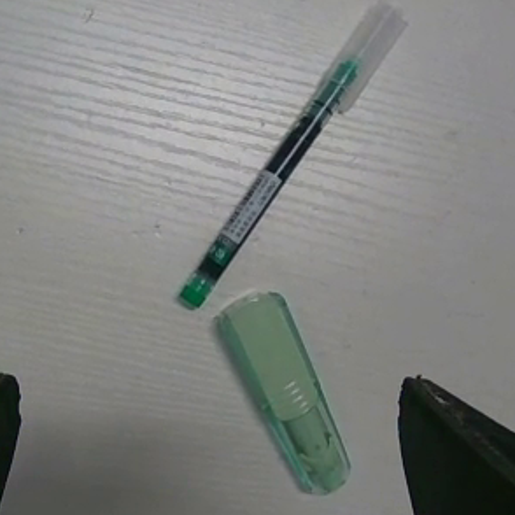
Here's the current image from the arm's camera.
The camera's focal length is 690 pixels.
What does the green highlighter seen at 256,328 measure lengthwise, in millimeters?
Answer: about 85 mm
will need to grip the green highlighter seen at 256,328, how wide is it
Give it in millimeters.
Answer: about 25 mm
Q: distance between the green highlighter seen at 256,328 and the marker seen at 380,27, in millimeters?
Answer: about 130 mm
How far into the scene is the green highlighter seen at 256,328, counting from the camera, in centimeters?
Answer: about 26.1 cm
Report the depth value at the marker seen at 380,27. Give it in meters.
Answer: about 0.273 m
